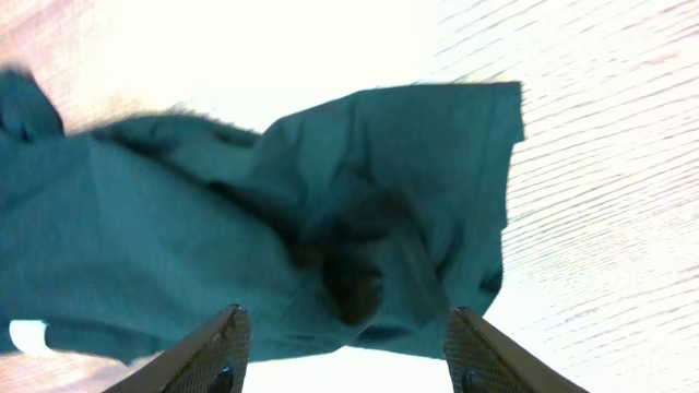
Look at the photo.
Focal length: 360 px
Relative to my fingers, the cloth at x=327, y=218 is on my left.
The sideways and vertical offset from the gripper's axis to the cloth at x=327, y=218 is 1.6cm to the left and 6.3cm down.
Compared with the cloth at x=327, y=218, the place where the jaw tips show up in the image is lower.
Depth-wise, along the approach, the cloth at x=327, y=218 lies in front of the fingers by 17.6cm.
